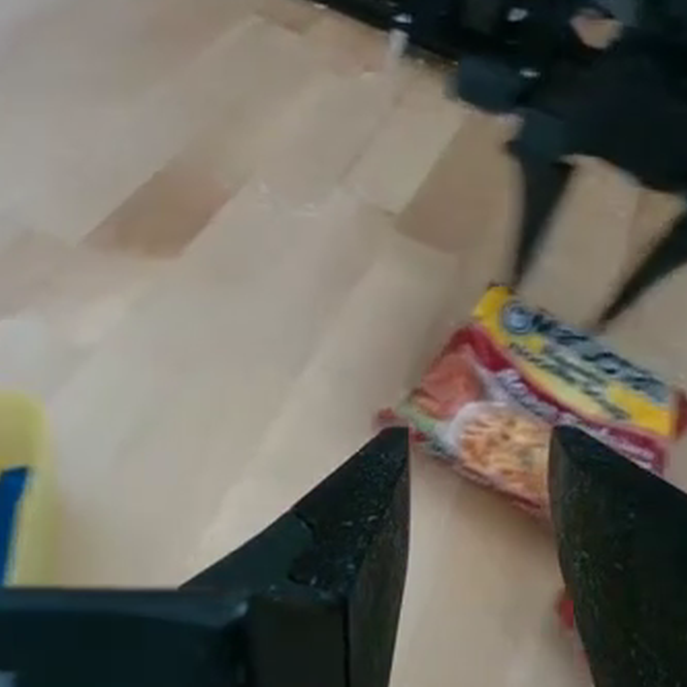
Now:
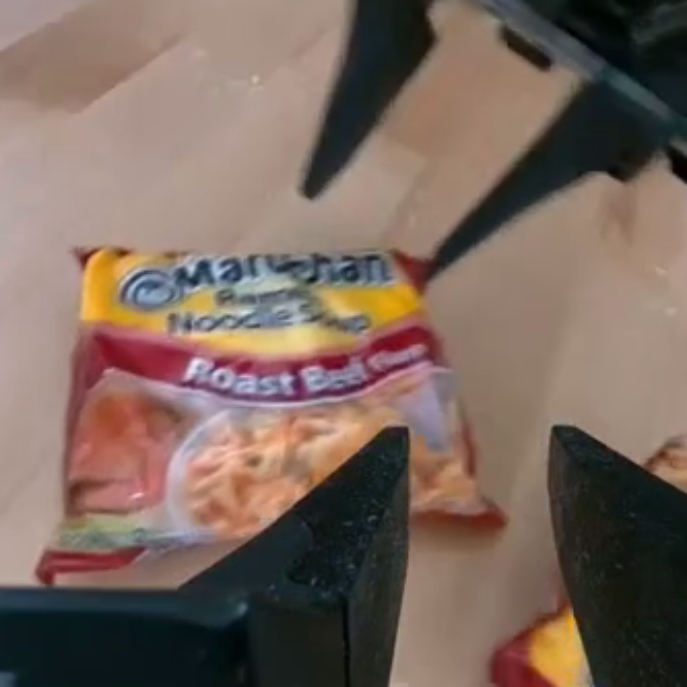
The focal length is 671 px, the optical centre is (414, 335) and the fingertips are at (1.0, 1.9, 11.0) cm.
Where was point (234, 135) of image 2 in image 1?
[300, 260]
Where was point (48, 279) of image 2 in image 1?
[184, 398]
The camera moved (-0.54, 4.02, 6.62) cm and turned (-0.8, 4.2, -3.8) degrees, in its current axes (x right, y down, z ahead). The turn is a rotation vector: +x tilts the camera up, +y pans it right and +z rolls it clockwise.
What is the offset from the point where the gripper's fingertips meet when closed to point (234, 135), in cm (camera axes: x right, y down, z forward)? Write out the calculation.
In image 1: (300, 260)
Lens distortion: small
With the camera's turn undone = (300, 260) rotated by (0.8, -4.2, 3.8) degrees = (254, 240)
Parallax in y = 240 − 135 = 105 px
Pixels from centre = 240 − 335 = -95 px
Depth = (focal length × move down − pixels from centre × move ahead) ÷ parallax = (671 × 4.02 − (-95) × 6.62) ÷ 105 = (2697.42 − (-628.9)) ÷ 105 = 3326.32 ÷ 105 = 31.7 cm
Right of the camera = (x − centre x) × depth ÷ focal length = (234 − 414) × 31.7 ÷ 671 = -8.5 cm
Down from the camera = (y − centre y) × depth ÷ focal length = (135 − 335) × 31.7 ÷ 671 = -9.4 cm
Offset = (right, down, depth) − fingertips = (-8.5, -9.4, 31.7) − (1.0, 1.9, 11.0) = (-9.5, -11.3, 20.7) cm
Between the fingers? no
